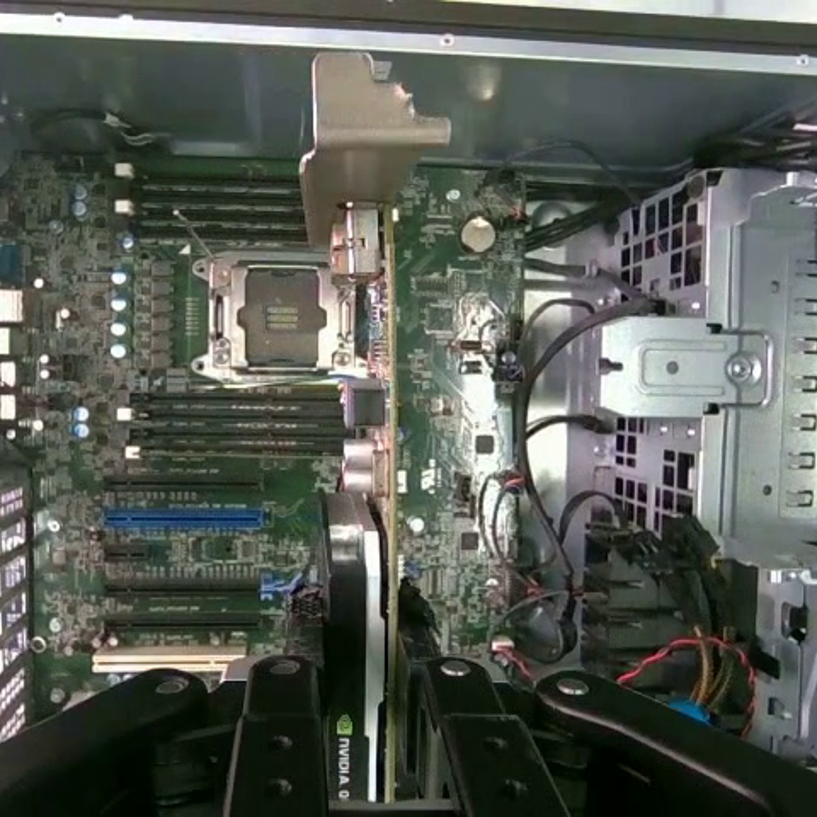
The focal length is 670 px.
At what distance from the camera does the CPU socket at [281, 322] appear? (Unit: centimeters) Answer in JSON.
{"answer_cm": 38.6}
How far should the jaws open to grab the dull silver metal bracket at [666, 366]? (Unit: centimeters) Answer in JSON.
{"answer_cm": 4.7}
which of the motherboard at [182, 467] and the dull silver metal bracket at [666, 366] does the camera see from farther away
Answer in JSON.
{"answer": "motherboard"}
